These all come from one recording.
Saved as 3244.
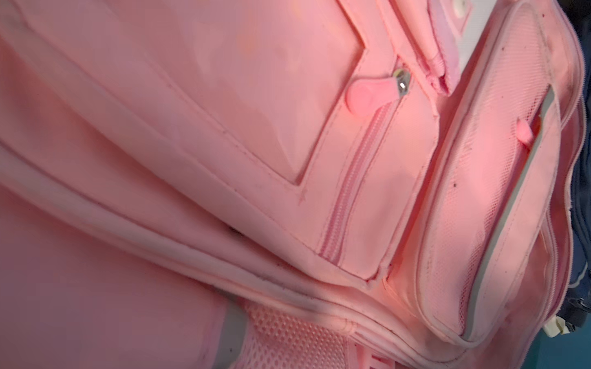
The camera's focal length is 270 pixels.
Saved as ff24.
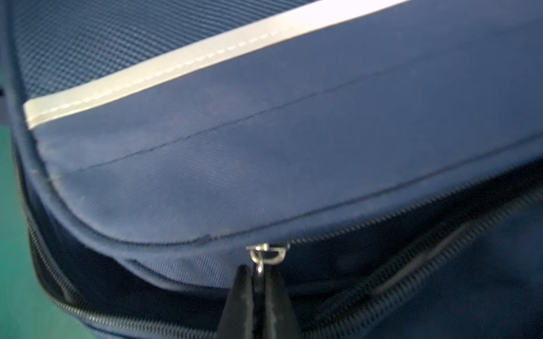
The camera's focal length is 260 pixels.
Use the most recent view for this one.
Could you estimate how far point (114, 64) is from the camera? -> roughly 8.1 centimetres
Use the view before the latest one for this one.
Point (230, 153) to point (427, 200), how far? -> roughly 10.4 centimetres
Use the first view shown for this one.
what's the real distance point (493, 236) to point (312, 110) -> roughly 15.2 centimetres
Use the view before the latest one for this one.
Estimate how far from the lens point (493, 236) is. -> roughly 17.2 centimetres
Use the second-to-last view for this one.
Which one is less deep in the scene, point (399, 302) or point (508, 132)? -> point (399, 302)
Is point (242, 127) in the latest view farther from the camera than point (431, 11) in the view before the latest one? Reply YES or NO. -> NO
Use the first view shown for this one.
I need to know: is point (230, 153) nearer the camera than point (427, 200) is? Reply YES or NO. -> YES
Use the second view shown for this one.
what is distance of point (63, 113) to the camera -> roughly 7.9 centimetres
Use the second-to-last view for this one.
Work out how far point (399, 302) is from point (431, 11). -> roughly 12.7 centimetres
